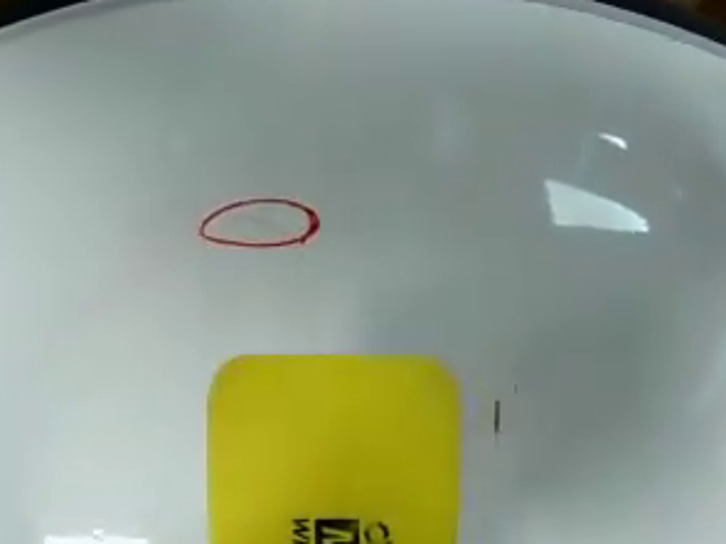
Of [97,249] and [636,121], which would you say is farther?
[636,121]

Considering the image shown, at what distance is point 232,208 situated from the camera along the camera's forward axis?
0.20 m

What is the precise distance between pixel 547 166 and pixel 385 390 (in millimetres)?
172

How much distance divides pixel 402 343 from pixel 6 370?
0.16 metres

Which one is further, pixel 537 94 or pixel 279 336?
pixel 537 94

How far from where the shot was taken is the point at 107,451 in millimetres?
170

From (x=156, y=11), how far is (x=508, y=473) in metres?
0.28

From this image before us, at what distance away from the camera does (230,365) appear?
0.09m

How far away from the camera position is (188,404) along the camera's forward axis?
0.587 feet

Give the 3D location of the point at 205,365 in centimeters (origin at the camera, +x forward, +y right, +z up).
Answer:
(18.4, -5.8, -3.3)

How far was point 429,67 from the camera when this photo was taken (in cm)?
23.7

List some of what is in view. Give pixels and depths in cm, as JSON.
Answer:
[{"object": "eraser", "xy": [333, 518], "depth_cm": 8.2}]

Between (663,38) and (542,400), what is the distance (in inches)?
10.01

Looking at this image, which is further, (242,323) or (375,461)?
(242,323)

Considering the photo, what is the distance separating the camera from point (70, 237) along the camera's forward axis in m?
0.20

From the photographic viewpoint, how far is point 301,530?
0.268 ft

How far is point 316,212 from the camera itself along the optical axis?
20.7 centimetres

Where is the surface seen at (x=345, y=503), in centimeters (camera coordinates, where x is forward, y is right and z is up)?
(8.3, -0.3, -4.0)
